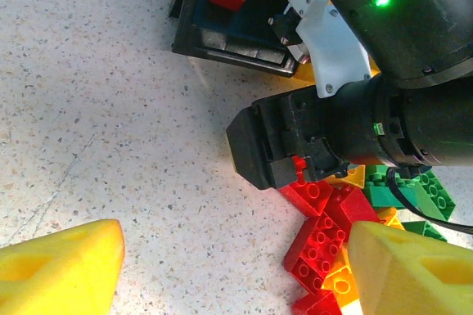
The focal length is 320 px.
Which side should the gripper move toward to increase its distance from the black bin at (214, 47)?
Right
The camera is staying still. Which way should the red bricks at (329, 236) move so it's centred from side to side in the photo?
Left
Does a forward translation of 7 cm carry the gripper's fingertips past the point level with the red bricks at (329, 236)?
No
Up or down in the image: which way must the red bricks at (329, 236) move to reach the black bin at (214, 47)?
Up
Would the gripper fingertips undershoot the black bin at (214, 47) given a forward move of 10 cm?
Yes
